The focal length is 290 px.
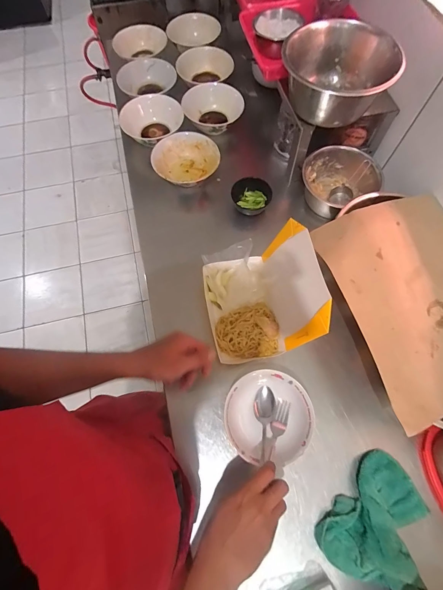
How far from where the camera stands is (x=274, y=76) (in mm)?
617

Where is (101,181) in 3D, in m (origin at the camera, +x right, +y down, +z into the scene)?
(-0.756, -0.718, 1.834)

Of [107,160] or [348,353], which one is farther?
[107,160]

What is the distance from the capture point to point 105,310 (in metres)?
1.517

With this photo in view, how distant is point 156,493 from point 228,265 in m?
0.401

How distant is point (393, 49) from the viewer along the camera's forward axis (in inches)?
19.84

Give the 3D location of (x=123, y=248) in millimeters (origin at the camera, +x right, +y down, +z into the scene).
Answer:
(-554, -265, 1648)

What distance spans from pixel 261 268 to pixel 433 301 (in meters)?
0.301

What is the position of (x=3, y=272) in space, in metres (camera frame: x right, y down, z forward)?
(-1.217, -0.129, 1.621)

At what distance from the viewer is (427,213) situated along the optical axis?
0.538 m

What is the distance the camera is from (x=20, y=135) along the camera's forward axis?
2013 mm

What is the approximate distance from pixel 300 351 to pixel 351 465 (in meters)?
0.211

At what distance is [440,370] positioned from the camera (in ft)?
1.529

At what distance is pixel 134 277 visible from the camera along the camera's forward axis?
5.030 feet

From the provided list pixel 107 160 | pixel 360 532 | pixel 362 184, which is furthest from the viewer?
pixel 107 160

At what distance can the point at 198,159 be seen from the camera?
2.407 feet

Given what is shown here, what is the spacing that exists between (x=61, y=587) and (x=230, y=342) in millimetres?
408

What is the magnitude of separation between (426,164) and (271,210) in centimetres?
34.7

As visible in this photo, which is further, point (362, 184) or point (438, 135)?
point (362, 184)

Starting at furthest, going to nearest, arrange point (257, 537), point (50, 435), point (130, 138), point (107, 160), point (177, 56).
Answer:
point (107, 160), point (177, 56), point (130, 138), point (257, 537), point (50, 435)

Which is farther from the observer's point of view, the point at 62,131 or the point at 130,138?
the point at 62,131

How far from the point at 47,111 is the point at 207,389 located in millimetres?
2467

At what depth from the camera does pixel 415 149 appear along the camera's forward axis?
604mm
